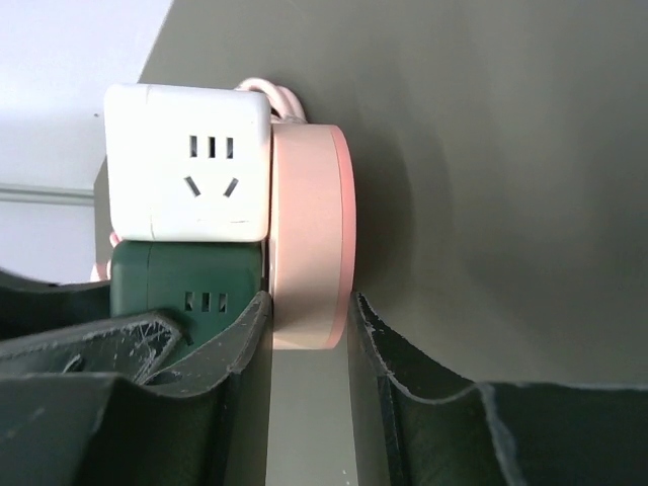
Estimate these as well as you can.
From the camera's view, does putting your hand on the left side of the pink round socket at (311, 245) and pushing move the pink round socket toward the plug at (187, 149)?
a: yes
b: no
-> b
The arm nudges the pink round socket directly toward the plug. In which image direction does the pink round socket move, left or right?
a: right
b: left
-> b
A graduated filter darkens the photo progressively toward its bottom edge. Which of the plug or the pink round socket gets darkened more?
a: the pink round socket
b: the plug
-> a
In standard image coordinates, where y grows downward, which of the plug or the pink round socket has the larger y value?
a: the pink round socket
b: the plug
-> a
